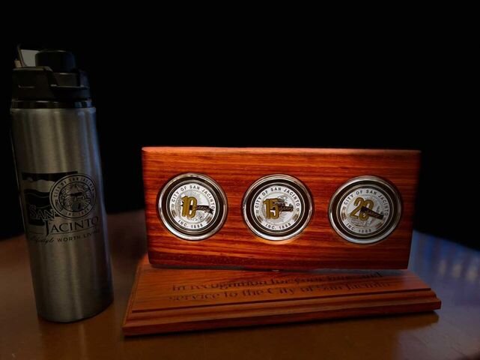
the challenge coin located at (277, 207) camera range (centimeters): 55
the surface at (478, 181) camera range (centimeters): 73
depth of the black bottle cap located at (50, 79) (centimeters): 44
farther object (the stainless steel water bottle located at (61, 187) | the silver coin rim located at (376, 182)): silver coin rim
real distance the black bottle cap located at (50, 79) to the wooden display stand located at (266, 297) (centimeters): 27
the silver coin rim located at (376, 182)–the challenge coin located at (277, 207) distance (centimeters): 10
